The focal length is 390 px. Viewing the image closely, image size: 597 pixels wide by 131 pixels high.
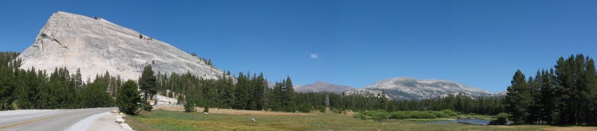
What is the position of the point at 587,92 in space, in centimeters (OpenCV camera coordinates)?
(5420, 517, 7521)

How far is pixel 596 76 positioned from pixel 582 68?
10.2ft

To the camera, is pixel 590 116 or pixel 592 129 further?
pixel 590 116

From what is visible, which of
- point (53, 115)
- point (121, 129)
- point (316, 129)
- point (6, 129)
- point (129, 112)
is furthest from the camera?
point (129, 112)

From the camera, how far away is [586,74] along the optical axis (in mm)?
75208

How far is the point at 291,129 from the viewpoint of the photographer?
55051 mm

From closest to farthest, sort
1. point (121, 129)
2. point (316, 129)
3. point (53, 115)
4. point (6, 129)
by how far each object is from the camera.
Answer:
point (6, 129) < point (121, 129) < point (53, 115) < point (316, 129)

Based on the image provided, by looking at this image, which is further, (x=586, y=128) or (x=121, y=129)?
(x=586, y=128)

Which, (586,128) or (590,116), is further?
(590,116)

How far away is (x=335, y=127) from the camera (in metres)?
60.5

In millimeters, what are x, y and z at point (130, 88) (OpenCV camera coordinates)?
(-29625, 4166, 68957)

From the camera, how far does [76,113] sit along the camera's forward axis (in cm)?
5436

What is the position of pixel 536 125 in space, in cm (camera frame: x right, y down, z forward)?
(4512, 1143, 7583)

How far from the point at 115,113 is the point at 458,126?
5818cm

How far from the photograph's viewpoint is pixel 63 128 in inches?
1087

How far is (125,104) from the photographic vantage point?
217 feet

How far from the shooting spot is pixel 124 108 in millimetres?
65528

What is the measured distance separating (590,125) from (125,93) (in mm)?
82346

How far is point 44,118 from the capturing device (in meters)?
35.5

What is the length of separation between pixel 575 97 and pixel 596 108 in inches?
171

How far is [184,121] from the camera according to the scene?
5993cm

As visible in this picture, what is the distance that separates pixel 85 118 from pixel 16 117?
19.6ft

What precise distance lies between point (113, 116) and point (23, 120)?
16.3 m
